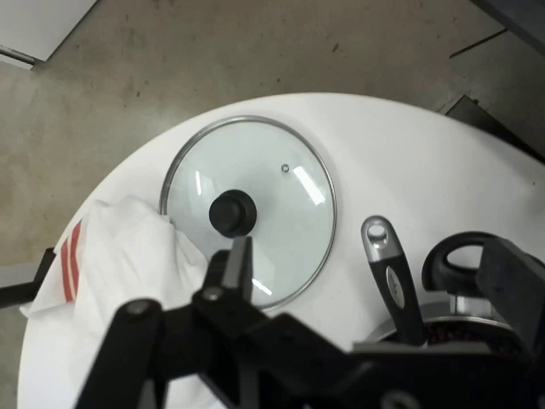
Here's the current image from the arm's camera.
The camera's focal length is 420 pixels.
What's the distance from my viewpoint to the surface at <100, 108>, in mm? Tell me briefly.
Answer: In camera coordinates, the surface at <100, 108> has a depth of 1658 mm.
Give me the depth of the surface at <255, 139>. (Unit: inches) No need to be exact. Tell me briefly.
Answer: Looking through the camera, the surface at <255, 139> is about 21 in away.
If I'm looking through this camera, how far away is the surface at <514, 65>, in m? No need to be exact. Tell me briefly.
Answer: From the viewpoint of this photo, the surface at <514, 65> is 1.11 m away.
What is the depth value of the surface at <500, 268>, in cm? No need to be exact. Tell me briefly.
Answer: Seen from the camera, the surface at <500, 268> lies at a depth of 14 cm.
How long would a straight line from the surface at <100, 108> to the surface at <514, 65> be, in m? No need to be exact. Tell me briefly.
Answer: The 3D distance between the surface at <100, 108> and the surface at <514, 65> comes to 1.44 m.
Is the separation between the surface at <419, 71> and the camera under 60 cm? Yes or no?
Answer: no
